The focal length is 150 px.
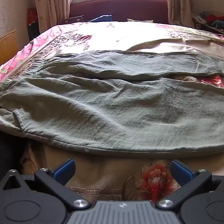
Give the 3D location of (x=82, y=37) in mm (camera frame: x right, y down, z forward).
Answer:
(-150, -365, 637)

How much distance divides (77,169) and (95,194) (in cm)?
3.9

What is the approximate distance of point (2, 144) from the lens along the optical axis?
179 millimetres

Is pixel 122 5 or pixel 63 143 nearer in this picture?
pixel 63 143

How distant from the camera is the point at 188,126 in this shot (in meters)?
0.200

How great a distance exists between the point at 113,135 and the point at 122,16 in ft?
6.734

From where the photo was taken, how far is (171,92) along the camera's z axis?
10.11 inches

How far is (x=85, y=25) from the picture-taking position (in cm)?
102.7

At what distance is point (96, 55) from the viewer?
400 millimetres

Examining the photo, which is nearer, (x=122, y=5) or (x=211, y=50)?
(x=211, y=50)

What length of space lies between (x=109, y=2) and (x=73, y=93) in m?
2.048

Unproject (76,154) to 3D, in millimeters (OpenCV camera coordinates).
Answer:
(-46, 53, 178)

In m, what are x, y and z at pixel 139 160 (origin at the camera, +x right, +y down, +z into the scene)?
(0.033, 0.057, 0.164)

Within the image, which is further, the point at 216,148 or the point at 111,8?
the point at 111,8

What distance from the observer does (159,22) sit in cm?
169.3

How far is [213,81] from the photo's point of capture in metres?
0.296

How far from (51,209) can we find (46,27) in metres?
2.362

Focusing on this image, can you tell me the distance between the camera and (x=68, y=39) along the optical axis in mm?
660

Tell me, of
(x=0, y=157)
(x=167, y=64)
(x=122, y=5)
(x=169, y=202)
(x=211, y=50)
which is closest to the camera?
(x=169, y=202)

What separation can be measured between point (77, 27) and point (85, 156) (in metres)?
1.095

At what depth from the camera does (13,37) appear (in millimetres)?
1026

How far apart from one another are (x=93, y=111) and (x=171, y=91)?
0.496ft

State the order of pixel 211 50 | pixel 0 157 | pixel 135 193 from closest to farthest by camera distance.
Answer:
pixel 135 193 → pixel 0 157 → pixel 211 50
